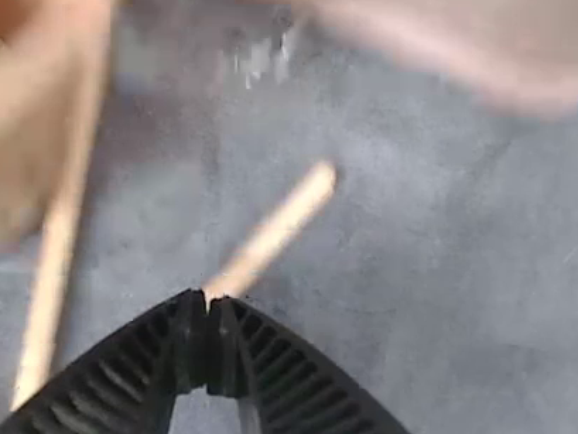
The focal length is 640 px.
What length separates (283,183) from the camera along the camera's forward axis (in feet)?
0.49

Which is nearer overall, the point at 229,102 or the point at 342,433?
the point at 342,433

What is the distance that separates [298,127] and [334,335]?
1.91 inches

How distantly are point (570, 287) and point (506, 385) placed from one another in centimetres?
2.6

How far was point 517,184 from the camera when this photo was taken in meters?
0.15

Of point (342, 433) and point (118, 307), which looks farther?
point (118, 307)

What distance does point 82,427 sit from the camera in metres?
0.09

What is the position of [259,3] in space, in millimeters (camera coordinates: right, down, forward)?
(-7, -52, 154)

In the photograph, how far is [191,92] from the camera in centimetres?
15.1

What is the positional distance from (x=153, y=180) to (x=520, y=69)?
90mm

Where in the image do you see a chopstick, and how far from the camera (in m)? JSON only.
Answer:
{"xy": [274, 229], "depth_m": 0.146}

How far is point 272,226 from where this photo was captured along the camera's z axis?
0.480 feet

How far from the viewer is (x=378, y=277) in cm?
14.6

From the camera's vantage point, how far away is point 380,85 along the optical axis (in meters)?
0.15

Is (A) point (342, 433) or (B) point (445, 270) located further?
(B) point (445, 270)

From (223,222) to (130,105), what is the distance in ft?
0.12

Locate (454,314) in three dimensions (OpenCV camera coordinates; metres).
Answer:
(0.037, 0.022, 0.145)

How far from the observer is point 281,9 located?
15.4cm
